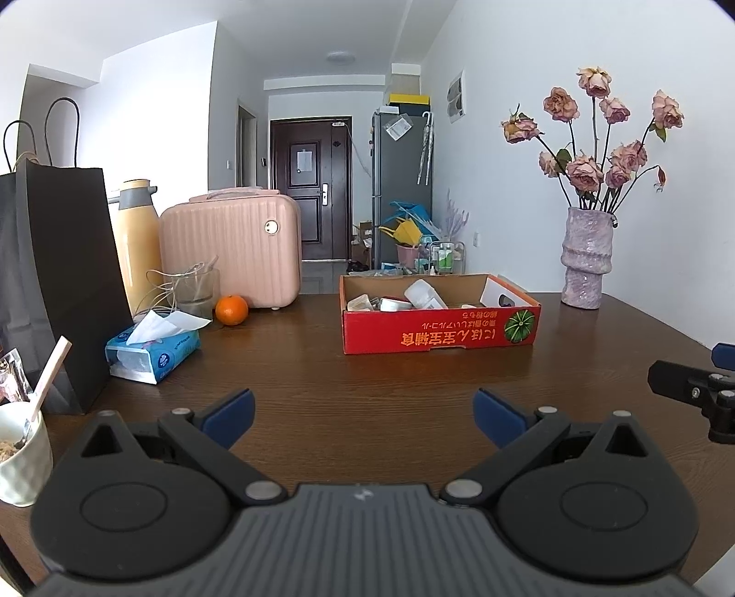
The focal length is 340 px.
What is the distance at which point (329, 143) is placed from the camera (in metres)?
4.457

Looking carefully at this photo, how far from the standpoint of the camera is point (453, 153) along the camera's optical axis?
7.819ft

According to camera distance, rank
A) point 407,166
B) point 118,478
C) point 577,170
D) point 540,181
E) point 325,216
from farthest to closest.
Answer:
point 325,216 > point 407,166 > point 540,181 > point 577,170 > point 118,478

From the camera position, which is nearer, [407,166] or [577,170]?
[577,170]

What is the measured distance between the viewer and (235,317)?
23.89 inches

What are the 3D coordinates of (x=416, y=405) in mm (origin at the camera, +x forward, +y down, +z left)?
(387, 116, -60)

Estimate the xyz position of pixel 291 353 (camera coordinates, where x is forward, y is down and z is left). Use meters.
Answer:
(0.520, 0.073, 0.113)

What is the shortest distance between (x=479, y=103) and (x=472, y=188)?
56.9 centimetres

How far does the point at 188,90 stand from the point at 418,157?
2.198 meters

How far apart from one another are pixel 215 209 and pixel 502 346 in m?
0.582

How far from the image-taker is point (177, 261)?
0.633m

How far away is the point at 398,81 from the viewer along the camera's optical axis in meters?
3.290

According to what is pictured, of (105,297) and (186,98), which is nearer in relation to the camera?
(105,297)

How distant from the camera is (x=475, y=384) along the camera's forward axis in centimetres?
42.7

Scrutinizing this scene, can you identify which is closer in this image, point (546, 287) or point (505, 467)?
point (505, 467)

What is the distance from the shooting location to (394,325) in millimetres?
501

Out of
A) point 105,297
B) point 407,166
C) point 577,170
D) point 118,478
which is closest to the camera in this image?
point 118,478

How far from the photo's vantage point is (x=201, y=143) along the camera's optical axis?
7.892 ft

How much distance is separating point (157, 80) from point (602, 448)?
11.465 feet

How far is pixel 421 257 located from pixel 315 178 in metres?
2.800

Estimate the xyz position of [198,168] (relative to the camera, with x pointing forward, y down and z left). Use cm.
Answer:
(247.0, -115.3, 139.5)

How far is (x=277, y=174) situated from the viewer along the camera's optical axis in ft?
14.912

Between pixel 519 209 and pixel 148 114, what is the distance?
3.035 m
